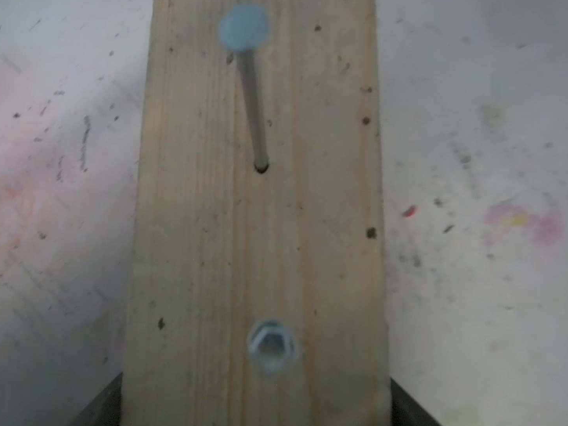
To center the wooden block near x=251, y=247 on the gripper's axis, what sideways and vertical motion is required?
0.0 inches to the right and 1.8 inches up.
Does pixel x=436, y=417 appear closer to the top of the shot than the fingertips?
No.
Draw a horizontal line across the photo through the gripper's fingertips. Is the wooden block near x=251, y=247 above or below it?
Above.
